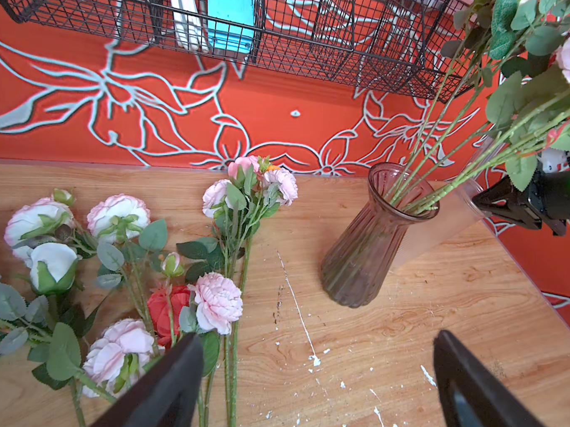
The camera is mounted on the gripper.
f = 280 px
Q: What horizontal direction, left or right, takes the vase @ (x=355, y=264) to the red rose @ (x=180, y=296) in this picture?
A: Left
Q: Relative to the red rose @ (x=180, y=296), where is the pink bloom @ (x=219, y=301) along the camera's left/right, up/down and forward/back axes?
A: Right: 5.0 centimetres; down: 0.3 centimetres; back: 0.8 centimetres
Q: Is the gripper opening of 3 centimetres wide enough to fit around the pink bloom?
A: No
